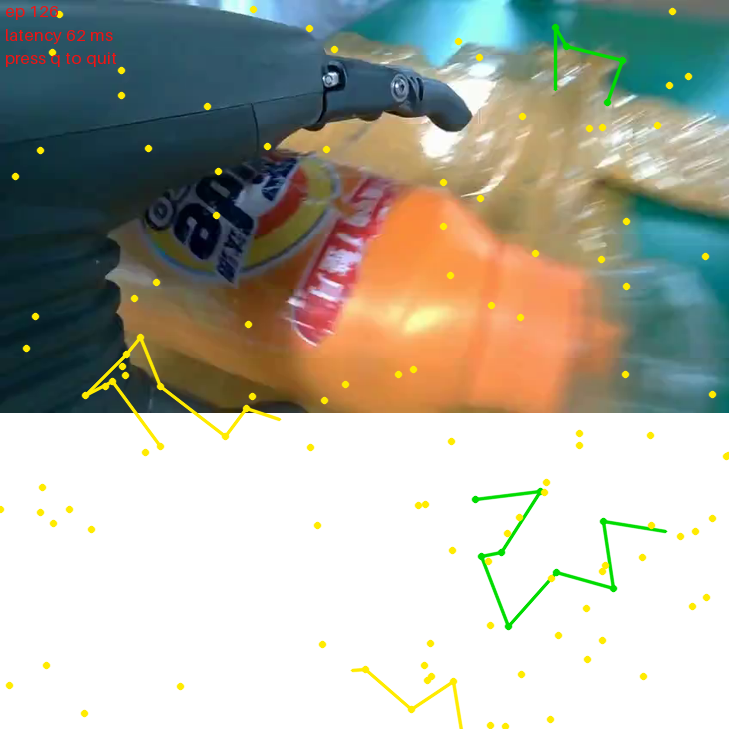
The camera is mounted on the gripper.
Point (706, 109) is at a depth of twelve inches.
